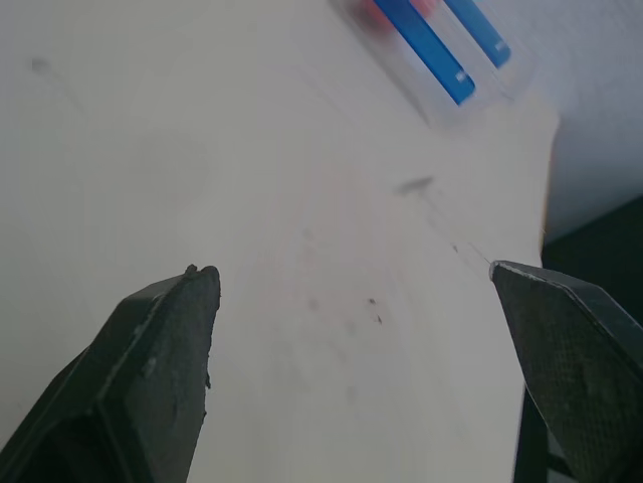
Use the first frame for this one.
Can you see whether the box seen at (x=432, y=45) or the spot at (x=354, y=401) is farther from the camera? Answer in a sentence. That's the box seen at (x=432, y=45).
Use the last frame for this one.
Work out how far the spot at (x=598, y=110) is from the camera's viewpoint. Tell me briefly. Maybe 0.636 m.
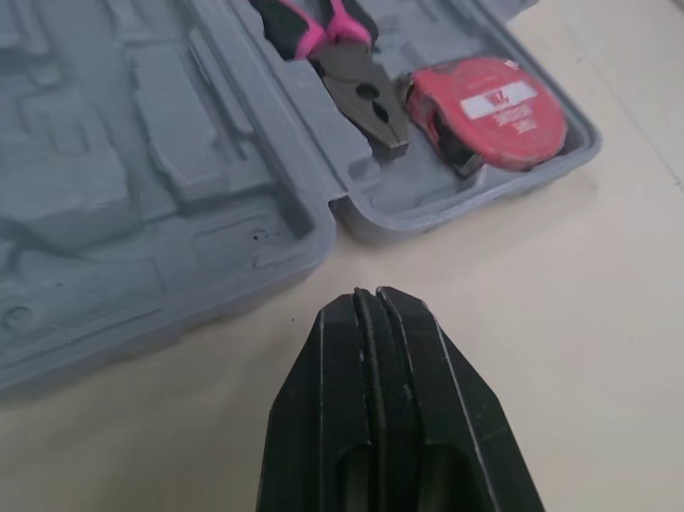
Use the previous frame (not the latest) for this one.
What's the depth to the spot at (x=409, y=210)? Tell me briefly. Estimated at 0.274 m.
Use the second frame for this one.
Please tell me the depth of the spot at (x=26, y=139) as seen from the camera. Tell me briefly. Estimated at 0.123 m.
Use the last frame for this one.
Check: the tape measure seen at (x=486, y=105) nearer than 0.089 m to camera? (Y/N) N
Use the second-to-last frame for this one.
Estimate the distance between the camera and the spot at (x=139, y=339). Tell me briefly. Somewhere near 0.062 m.
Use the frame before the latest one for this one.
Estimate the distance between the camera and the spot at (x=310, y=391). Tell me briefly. Estimated at 0.167 m.
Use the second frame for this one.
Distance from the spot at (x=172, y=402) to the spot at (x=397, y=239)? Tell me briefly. Approximately 0.080 m.
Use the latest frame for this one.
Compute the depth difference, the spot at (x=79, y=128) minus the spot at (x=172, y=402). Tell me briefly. Around 0.023 m deeper.
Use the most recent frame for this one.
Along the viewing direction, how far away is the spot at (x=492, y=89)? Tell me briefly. About 0.165 m from the camera.
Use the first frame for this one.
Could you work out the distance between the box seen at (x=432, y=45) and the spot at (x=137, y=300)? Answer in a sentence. The distance is about 0.392 m.
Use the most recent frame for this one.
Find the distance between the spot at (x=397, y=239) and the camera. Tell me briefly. Somewhere near 0.137 m.
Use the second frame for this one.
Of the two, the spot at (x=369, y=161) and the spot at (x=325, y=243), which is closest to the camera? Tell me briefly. The spot at (x=325, y=243), I think.
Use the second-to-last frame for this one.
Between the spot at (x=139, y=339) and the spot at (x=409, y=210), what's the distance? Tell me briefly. About 0.234 m, straight-line.
